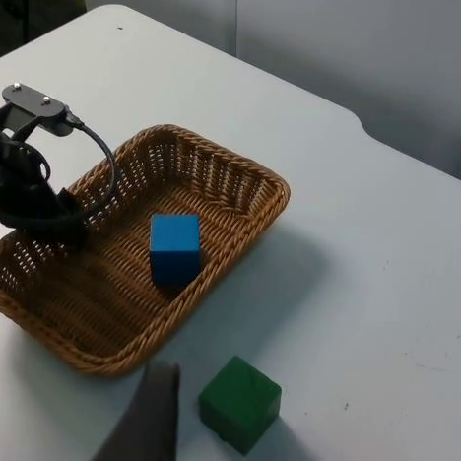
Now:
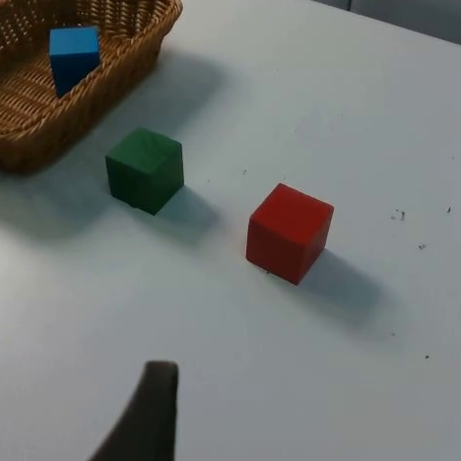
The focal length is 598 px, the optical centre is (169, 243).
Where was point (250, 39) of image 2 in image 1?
[359, 215]
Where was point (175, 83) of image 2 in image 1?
[275, 267]
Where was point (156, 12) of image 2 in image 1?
[260, 190]
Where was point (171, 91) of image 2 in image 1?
[270, 278]
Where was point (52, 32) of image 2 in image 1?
[153, 216]
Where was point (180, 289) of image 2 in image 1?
out of view
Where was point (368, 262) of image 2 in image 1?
out of view
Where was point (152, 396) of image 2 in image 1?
on the gripper
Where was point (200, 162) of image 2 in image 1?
[297, 383]
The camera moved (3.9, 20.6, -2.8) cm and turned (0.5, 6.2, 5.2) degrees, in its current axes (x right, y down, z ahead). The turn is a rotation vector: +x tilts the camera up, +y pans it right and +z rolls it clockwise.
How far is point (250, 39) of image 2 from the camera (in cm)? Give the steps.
Same point in image 1: (359, 215)
Lens distortion: small
Corrected for the turn = (359, 215) rotated by (-0.5, -6.2, -5.2) degrees = (287, 207)
Disparity in y = 207 - 39 = 168 px
Pixels from centre = 207 - 243 = -36 px
Depth = (focal length × move down - pixels from centre × move ahead) / disparity = (598 × 20.6 - (-36) × (-2.8)) / 168 = (12318.8 - 100.8) / 168 = 12218 / 168 = 72.7 cm
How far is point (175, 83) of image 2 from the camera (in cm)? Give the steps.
Same point in image 1: (275, 267)
Lens distortion: small
Corrected for the turn = (275, 267) rotated by (-0.5, -6.2, -5.2) degrees = (211, 265)
Disparity in y = 265 - 83 = 182 px
Pixels from centre = 265 - 243 = 22 px
Depth = (focal length × move down - pixels from centre × move ahead) / disparity = (598 × 20.6 - 22 × (-2.8)) / 182 = (12318.8 - (-61.6)) / 182 = 12380.4 / 182 = 68.0 cm
